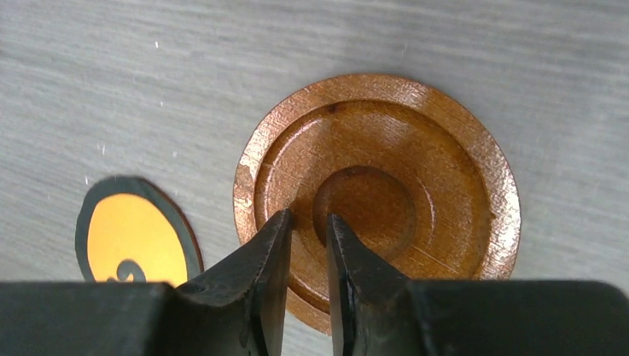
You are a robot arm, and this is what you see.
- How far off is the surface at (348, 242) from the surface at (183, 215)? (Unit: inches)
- roughly 4.1 inches
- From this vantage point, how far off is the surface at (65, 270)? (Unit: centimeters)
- That's 21.7 centimeters.
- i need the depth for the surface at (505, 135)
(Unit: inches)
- 5.0 inches or so.
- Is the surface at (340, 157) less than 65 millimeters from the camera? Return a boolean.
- false
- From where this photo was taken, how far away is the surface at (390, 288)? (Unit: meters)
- Roughly 0.075 meters from the viewpoint.
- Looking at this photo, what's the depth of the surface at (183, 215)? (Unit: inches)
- Somewhere near 7.1 inches.
